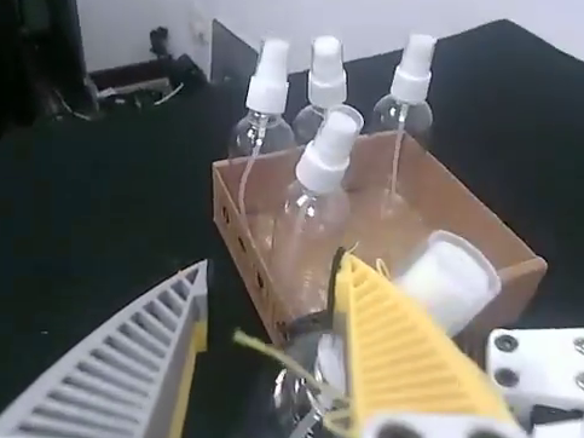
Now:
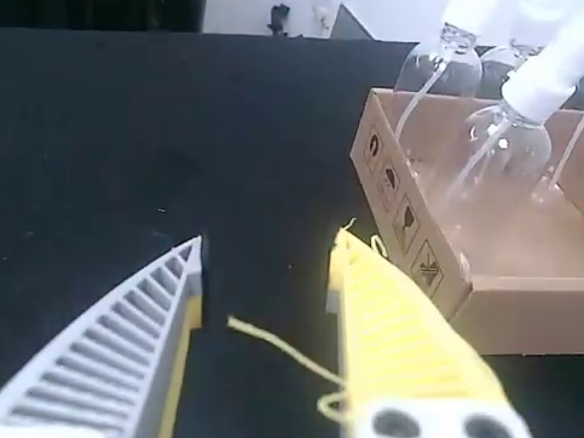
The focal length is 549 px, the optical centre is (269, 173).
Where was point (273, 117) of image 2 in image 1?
[142, 196]
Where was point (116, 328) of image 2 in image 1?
on the gripper
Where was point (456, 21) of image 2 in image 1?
[253, 110]
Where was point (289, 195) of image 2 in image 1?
[165, 275]
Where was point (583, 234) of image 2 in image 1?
[426, 235]
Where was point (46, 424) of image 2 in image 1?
on the gripper
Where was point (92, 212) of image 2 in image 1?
out of view
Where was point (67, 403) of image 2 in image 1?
on the gripper
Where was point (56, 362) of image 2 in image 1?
on the gripper
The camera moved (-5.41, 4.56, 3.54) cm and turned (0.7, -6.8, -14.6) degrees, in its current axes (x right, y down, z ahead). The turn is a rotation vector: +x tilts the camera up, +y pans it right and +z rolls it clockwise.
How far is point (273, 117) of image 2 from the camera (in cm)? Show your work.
Same point in image 1: (142, 196)
Lens distortion: small
With the camera's turn undone = (142, 196) rotated by (-0.7, 6.8, 14.6) degrees = (206, 178)
Shift in x = 206 - 273 = -67 px
Pixels from centre = 206 - 269 = -63 px
Depth = (focal length * move right - pixels from centre * move ahead) / shift = (549 * (-5.41) - (-63) * 3.54) / (-67) = (-2970.09 - (-223.02)) / (-67) = -2747.07 / (-67) = 41.0 cm
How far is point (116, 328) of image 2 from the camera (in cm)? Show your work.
Same point in image 1: it moves with the camera, so can't triangulate
Depth by eye: about 9.8 cm
